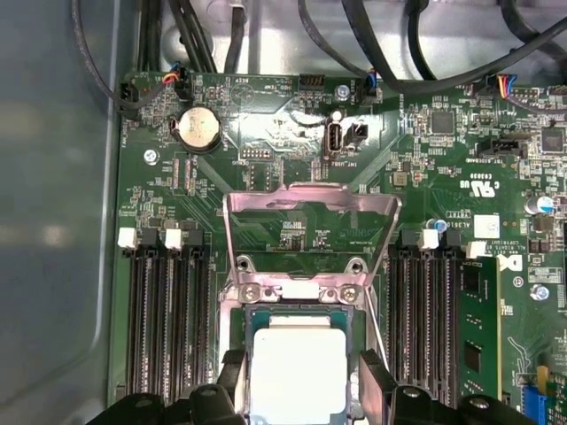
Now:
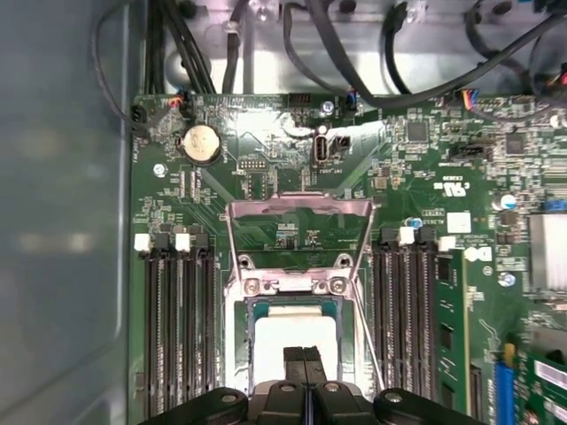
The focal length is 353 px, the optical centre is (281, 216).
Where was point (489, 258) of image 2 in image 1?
[520, 268]
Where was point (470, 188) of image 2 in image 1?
[501, 188]
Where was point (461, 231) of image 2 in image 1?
[488, 236]
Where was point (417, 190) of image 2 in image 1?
[441, 189]
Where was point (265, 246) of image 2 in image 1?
[267, 246]
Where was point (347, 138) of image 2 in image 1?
[364, 127]
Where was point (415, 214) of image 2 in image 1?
[438, 216]
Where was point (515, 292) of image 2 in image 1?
[548, 307]
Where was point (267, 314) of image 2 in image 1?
[267, 324]
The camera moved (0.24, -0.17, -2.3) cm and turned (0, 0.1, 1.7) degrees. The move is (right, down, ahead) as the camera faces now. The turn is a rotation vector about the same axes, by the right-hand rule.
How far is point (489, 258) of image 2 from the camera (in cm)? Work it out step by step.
In image 1: (520, 268)
Lens distortion: small
Corrected for the turn = (520, 268) rotated by (0, -0.1, -1.7) degrees = (521, 261)
Parallax in x = 521 - 489 = 32 px
Pixels from centre = 521 - 281 = 240 px
Depth = (focal length * move right - pixels from centre * move ahead) / parallax = (353 * 0.24 - 240 * (-2.3)) / 32 = (84.72 - (-552)) / 32 = 636.72 / 32 = 19.9 cm
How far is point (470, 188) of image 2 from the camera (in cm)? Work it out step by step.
In image 1: (501, 188)
Lens distortion: small
Corrected for the turn = (501, 188) rotated by (0, -0.1, -1.7) degrees = (499, 182)
Parallax in x = 499 - 470 = 29 px
Pixels from centre = 499 - 281 = 218 px
Depth = (focal length * move right - pixels from centre * move ahead) / parallax = (353 * 0.24 - 218 * (-2.3)) / 29 = (84.72 - (-501.4)) / 29 = 586.12 / 29 = 20.2 cm
